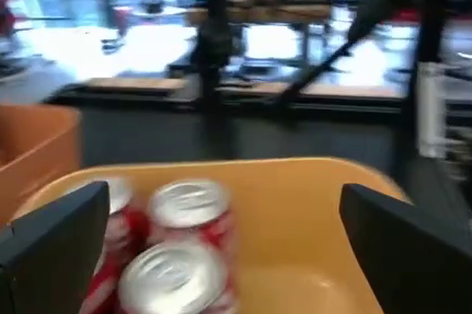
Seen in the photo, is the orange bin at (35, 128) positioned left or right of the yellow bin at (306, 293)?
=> Left
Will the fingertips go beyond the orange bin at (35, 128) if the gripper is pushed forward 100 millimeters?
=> No
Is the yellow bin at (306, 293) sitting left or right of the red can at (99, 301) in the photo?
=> Right
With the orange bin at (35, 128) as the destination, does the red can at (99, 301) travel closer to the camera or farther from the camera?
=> Farther
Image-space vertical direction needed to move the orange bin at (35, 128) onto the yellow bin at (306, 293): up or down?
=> Down
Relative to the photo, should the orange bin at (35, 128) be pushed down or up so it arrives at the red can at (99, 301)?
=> Down
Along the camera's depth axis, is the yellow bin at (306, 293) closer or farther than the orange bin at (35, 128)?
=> Closer
